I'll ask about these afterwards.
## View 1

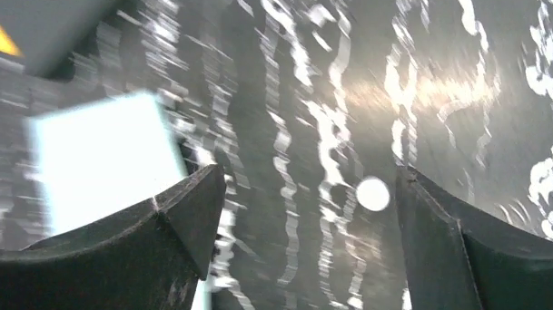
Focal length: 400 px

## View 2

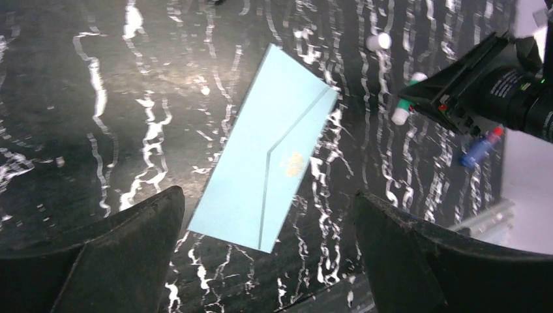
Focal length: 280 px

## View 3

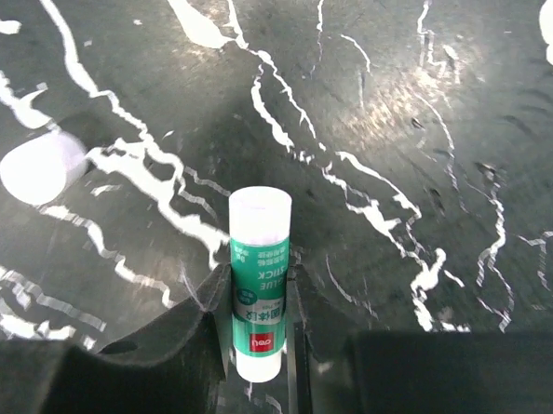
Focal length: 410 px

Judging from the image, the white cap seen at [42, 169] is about 2.9 cm long.
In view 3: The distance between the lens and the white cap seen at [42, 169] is 13.5 cm.
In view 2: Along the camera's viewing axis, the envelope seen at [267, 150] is 32.5 cm out.
